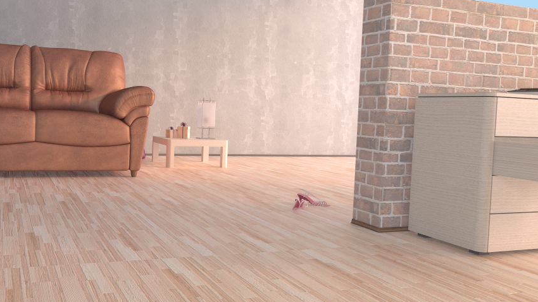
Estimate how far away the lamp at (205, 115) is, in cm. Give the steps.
Opposite edges: (203, 100), (202, 135)
True size ≈ 31.8 cm
Size in pixels = √((203 − 202)² + (135 − 100)²) = 35 px
Focal length ≈ 560 px
Distance from the camera = focal length × true size ÷ size in pixels = 560 × 31.8 ÷ 35 = 508.8 cm
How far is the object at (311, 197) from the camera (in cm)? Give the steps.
Opposite edges: (299, 192), (329, 206)
True size ≈ 18.6 cm
Size in pixels = √((329 − 299)² + (206 − 192)²) = 33 px
Distance from the camera = focal length × true size ÷ size in pixels = 560 × 18.6 ÷ 33 = 315.6 cm
